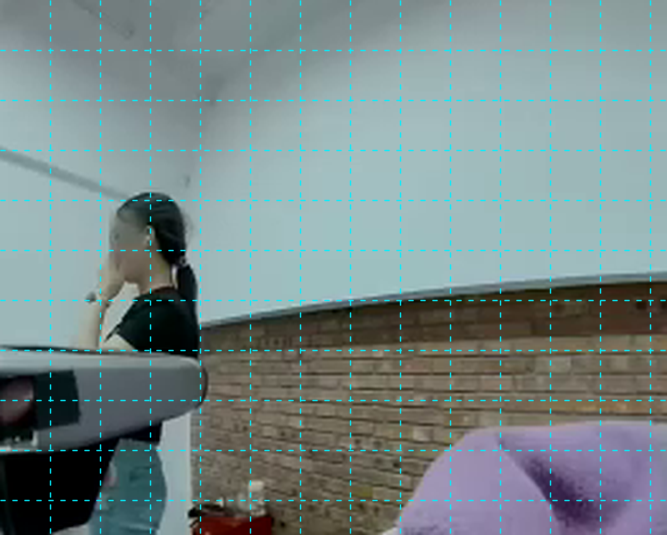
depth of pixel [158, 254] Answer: 1.19 m
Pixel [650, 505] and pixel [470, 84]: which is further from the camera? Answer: Pixel [470, 84]
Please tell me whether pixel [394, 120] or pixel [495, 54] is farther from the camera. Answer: Pixel [394, 120]
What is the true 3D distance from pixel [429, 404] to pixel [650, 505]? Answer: 1.21 m
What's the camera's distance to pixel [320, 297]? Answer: 1.50 m
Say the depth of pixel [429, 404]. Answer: 1.20 m
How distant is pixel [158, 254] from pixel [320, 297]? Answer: 0.58 m
